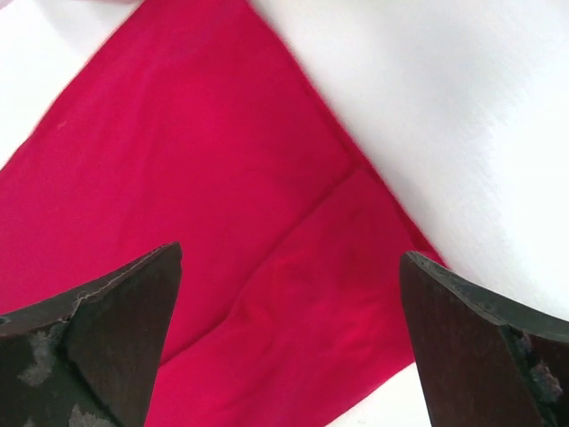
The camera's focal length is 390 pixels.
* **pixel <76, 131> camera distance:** 31.7 centimeters
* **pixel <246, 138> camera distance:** 26.5 centimeters
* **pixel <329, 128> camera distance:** 24.4 centimeters
